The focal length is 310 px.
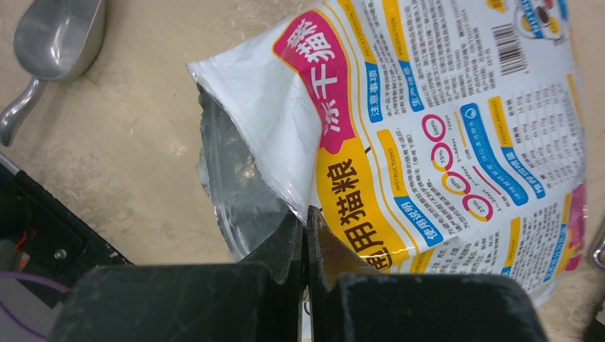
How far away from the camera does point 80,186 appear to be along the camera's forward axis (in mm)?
407

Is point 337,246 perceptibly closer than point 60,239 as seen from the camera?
Yes

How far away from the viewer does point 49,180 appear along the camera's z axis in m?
0.41

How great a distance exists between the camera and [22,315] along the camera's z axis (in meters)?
0.43

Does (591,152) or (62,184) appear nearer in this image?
(591,152)

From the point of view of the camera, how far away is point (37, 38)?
0.37 meters

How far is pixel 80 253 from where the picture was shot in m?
0.41

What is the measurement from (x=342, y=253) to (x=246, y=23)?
1.143 feet

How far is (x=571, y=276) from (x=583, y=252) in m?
0.03

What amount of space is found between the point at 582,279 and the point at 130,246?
0.56 metres

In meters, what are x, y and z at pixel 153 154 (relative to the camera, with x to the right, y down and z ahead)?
(-0.197, -0.026, 0.391)

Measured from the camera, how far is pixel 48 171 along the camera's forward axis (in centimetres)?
40.9

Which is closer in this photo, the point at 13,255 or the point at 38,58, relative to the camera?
the point at 38,58

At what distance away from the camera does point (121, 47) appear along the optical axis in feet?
1.24

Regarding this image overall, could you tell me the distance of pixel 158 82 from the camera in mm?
380

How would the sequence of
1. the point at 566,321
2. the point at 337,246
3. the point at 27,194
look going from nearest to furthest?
the point at 337,246, the point at 566,321, the point at 27,194

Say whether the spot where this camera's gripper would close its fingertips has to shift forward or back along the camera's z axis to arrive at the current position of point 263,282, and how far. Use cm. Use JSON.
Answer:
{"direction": "back", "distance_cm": 11.2}

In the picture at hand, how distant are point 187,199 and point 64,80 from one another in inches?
8.05

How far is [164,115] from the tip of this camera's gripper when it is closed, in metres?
0.31

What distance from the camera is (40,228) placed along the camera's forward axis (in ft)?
1.33

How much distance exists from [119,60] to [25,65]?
97 millimetres

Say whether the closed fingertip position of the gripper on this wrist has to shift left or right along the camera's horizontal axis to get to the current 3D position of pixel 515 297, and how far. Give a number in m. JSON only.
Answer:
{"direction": "right", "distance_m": 0.023}

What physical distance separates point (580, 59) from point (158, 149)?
496 mm

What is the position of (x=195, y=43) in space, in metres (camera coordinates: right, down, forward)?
(-0.135, -0.158, 0.370)

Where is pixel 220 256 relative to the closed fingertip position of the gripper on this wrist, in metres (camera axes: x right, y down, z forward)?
(-0.112, 0.078, 0.250)

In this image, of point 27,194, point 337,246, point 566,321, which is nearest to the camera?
point 337,246

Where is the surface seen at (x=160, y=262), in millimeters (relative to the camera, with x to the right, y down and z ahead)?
(-196, 116, 408)
